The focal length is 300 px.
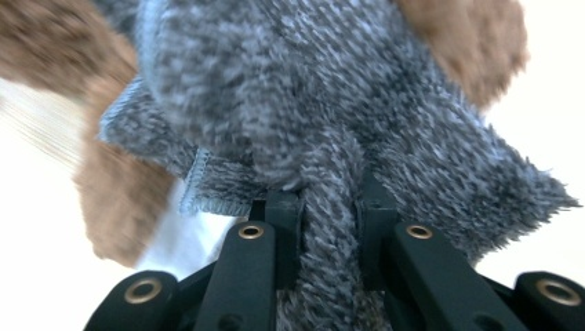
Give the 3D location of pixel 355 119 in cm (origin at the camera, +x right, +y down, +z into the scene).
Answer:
(1.9, -1.4, 9.1)

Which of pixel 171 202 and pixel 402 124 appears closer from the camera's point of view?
pixel 402 124

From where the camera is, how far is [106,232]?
0.452ft

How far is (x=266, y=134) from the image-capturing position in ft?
0.270

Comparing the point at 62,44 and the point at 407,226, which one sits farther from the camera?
the point at 62,44

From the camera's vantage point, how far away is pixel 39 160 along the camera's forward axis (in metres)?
0.207

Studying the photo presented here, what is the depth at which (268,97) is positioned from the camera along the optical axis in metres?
0.081

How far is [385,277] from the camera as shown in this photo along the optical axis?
0.076 m

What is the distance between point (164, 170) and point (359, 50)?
4.03 inches

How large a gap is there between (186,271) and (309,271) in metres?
0.113

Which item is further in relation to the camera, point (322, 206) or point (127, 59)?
point (127, 59)

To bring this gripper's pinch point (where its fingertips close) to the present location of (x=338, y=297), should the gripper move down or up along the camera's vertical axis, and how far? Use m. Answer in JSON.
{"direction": "down", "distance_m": 0.027}

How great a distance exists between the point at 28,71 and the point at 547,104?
30.7cm

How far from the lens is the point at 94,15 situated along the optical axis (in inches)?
5.05

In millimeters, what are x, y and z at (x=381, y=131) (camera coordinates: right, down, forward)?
(29, -11, 96)

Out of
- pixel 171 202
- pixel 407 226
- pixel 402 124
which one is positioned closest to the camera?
pixel 407 226

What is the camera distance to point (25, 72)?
0.473ft

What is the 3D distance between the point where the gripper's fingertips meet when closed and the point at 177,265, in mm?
103

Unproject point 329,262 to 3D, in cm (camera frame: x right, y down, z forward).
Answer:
(0.9, 2.5, 7.6)

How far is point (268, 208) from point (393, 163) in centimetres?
4.5

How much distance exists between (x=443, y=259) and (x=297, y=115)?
0.165 feet

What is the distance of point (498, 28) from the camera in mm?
151

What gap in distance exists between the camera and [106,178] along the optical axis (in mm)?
135

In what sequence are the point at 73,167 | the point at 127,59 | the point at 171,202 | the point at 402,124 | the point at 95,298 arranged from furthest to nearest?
the point at 73,167, the point at 95,298, the point at 171,202, the point at 127,59, the point at 402,124

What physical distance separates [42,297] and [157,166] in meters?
0.118

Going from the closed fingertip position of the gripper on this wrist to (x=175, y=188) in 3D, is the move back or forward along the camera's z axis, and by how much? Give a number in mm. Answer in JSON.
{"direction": "forward", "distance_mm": 32}

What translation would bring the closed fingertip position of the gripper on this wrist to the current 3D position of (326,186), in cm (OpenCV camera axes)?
(0.0, -0.1, -3.2)
